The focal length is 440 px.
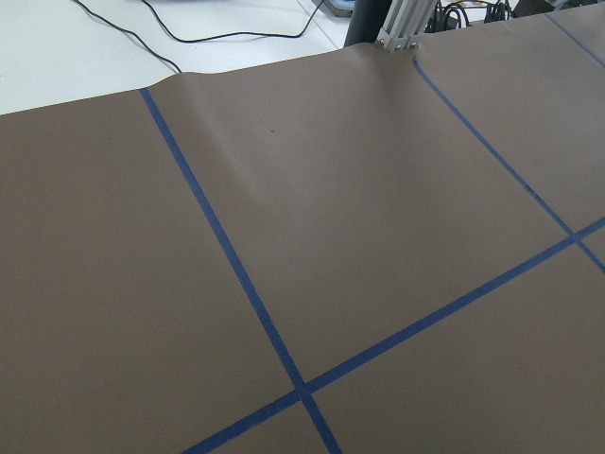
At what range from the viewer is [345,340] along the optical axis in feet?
1.352

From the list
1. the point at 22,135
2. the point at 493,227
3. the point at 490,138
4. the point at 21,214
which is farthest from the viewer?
the point at 490,138

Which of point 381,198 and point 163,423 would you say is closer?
point 163,423

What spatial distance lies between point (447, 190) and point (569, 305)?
18.6 centimetres

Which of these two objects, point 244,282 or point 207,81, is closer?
point 244,282

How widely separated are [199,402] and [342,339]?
13.8 cm

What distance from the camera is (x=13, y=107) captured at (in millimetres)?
607

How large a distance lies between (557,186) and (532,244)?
12.0cm

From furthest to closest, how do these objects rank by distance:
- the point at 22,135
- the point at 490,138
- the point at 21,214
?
the point at 490,138 → the point at 22,135 → the point at 21,214

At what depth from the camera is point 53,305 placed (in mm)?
375

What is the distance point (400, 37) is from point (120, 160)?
444mm

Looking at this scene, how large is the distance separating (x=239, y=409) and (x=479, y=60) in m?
0.654

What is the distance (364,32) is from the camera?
27.16 inches

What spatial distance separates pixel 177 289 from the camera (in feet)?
1.330

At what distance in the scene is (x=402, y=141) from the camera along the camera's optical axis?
1.892 feet

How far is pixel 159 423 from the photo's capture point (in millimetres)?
344

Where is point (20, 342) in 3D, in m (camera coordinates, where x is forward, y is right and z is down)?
(0.354, -0.228, 0.092)

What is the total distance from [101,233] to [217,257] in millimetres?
112

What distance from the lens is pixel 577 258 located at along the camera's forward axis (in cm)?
52.8

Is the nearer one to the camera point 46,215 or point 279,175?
point 46,215

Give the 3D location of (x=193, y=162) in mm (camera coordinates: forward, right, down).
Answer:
(488, -122, -75)

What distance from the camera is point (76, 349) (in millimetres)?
360

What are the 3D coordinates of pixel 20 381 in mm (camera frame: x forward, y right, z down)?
(339, -219, 118)
